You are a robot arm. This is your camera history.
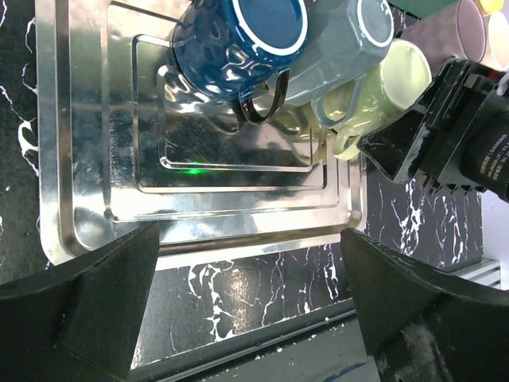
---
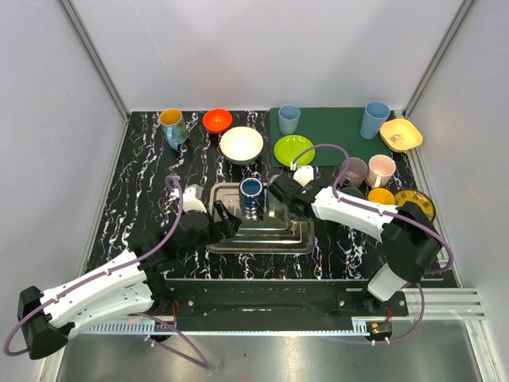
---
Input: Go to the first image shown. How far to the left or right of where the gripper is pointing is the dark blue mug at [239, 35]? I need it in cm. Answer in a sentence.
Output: For the fingers to line up with the dark blue mug at [239, 35], the hand should shift 1.0 cm to the left.
